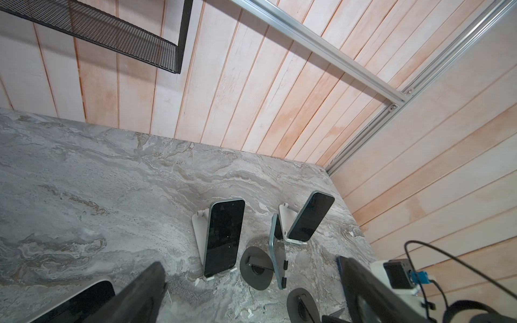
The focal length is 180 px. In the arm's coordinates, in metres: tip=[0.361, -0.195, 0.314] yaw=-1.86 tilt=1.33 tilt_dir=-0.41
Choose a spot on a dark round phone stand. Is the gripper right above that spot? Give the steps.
Dark round phone stand: at (255, 260)
Going straight down, the gripper lands: below the image
Gap right in the image ≈ 0.144 m
Gap up in the image ≈ 0.136 m
Image right, in the arm's axes = (cos(yaw), sin(yaw)) = (cos(-1.86), sin(-1.86)) = (-0.285, -0.958)
Image up, in the arm's axes = (-sin(yaw), cos(yaw)) = (0.958, -0.285)
Move = gap right × image right + gap up × image up = 0.144 × (-0.285, -0.958) + 0.136 × (0.958, -0.285) = (0.089, -0.177) m
Target = tip + move = (0.361, -0.195) + (0.089, -0.177) = (0.450, -0.372) m
Distance to move = √(0.089² + (-0.177)²) = 0.198 m
Lined up (within 0.02 m)? 0.198 ≥ 0.02, so no
